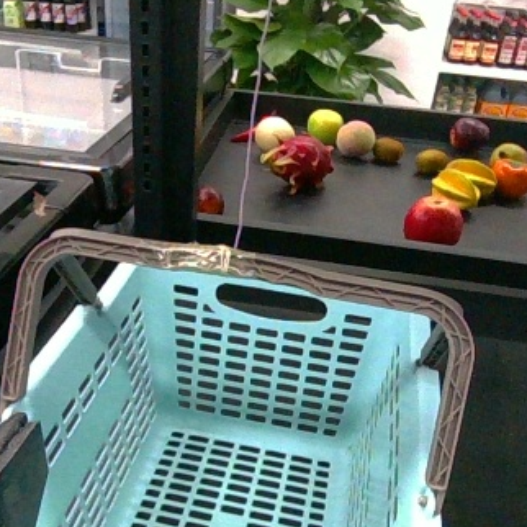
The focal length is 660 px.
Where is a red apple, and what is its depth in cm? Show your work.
Pixel: (434, 220)
Edge pixels: (406, 215), (461, 223)
Size in pixels = sqrt((461 - 406)^2 + (223 - 215)^2) = 56 px
True size ≈ 9.2 cm
Depth = focal length * true size / size in pixels = 660 * 9.2 / 56 = 108.4 cm
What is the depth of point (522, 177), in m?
1.314
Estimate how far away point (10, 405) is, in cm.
43.1
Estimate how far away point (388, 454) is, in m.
0.518
